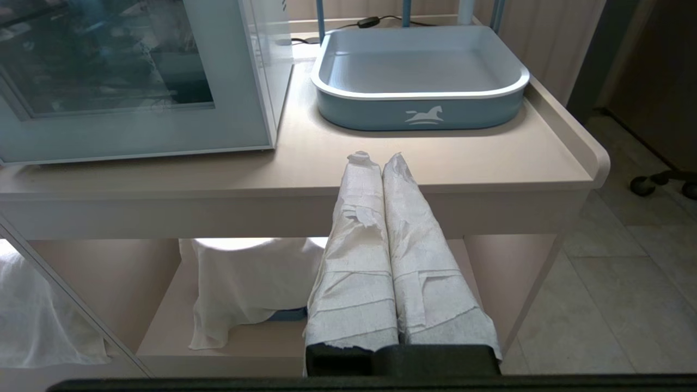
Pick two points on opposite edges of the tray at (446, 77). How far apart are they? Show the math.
Real span ≈ 33.3 cm
Edges: (312, 81), (529, 75)
Span in the image = √((529 - 312)² + (81 - 75)²) = 217 px
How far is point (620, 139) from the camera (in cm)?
190.4
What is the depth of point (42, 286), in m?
0.78
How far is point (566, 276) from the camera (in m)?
1.36
